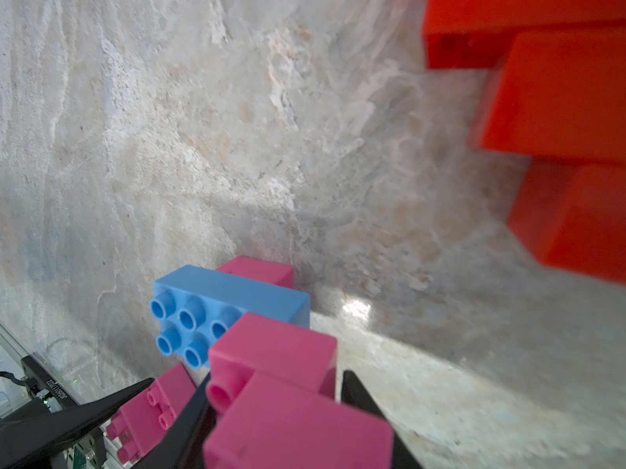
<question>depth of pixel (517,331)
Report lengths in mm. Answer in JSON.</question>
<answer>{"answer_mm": 93}</answer>
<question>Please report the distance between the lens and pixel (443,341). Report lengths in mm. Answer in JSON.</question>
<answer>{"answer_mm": 103}</answer>
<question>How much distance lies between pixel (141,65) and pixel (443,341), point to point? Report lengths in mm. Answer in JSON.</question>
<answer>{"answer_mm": 181}</answer>
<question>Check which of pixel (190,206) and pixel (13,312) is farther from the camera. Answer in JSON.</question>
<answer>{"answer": "pixel (13,312)"}</answer>
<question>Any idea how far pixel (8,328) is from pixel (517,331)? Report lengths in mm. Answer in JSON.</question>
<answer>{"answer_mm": 625}</answer>
